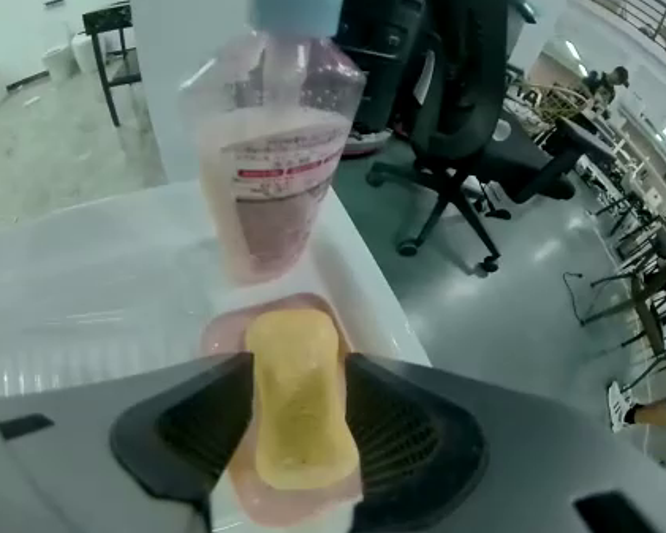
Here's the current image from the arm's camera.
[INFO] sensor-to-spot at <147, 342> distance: 127 mm.
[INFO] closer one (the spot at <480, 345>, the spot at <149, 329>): The spot at <149, 329>.
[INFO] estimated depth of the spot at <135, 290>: 137 mm.
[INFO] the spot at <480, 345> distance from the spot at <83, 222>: 1052 mm.
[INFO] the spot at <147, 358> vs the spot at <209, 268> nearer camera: The spot at <147, 358>.
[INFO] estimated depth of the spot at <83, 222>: 135 mm.
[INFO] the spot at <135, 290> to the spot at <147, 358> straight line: 50 mm.
